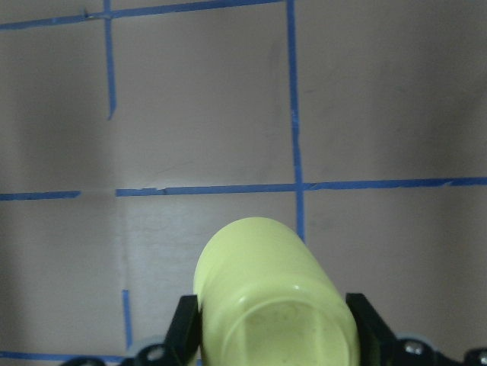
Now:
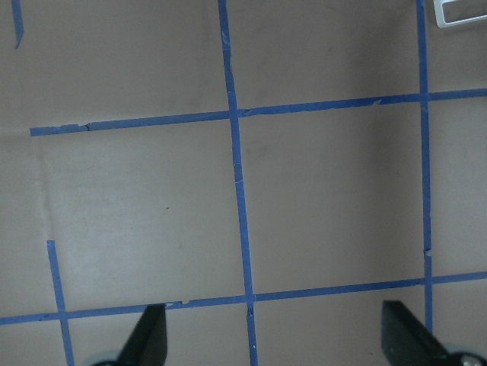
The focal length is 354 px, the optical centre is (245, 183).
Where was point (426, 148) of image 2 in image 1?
out of view
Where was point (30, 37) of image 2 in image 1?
[121, 111]
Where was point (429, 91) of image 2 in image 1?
out of view
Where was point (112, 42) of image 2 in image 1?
[191, 117]
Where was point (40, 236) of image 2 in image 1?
[117, 286]
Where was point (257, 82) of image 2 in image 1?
[324, 158]
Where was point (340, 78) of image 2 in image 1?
[409, 157]
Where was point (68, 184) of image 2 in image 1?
[145, 241]
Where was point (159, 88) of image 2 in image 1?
[231, 160]
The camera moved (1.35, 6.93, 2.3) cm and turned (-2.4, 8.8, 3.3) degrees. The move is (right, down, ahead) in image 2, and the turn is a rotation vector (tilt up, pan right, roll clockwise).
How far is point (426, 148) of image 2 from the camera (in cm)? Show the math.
Match in image 1: out of view, so can't triangulate
Depth by eye ≈ 44.7 cm
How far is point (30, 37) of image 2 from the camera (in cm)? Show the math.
Match in image 1: (121, 111)
Lens distortion: small
Corrected for the turn = (121, 111) rotated by (2.4, -8.8, -3.3) degrees = (50, 99)
Shift in y = 99 - 37 = 62 px
Pixels from centre = 99 - 183 = -84 px
Depth = (focal length × move down - pixels from centre × move ahead) / shift = (354 × 6.93 - (-84) × 2.3) / 62 = (2453.22 - (-193.2)) / 62 = 2646.42 / 62 = 42.7 cm
